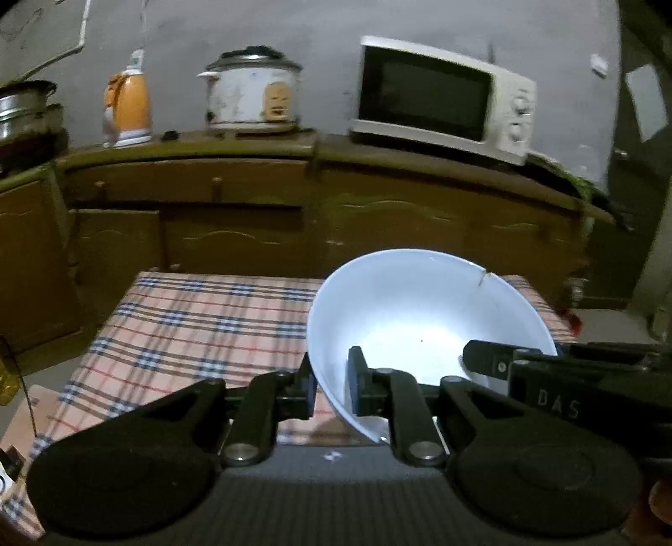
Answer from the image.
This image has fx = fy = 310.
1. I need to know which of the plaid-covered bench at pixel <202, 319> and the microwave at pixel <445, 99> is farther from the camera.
microwave
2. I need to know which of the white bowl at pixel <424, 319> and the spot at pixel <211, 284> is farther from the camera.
spot at pixel <211, 284>
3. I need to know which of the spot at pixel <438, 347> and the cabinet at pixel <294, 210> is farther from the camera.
cabinet at pixel <294, 210>
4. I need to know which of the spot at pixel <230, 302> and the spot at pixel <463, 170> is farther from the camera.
spot at pixel <463, 170>
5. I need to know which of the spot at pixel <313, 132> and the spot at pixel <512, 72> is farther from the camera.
spot at pixel <313, 132>
